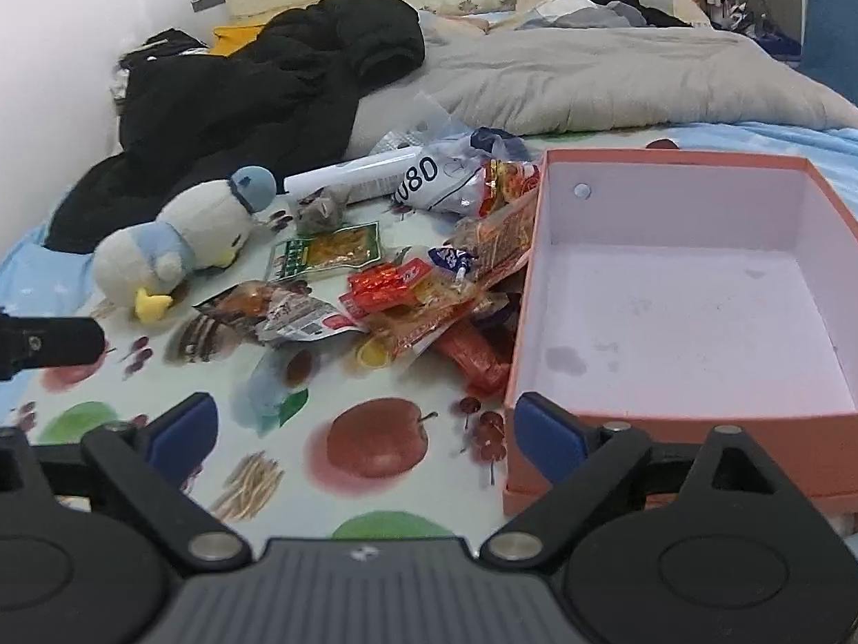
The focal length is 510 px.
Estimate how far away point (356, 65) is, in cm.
84.2
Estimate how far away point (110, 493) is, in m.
0.069
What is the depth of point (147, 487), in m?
0.067
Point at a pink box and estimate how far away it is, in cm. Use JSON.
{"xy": [701, 290], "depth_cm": 43.7}
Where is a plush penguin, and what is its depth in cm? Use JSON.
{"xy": [203, 228], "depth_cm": 61.1}
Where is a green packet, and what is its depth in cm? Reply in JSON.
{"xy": [352, 246], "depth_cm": 62.1}
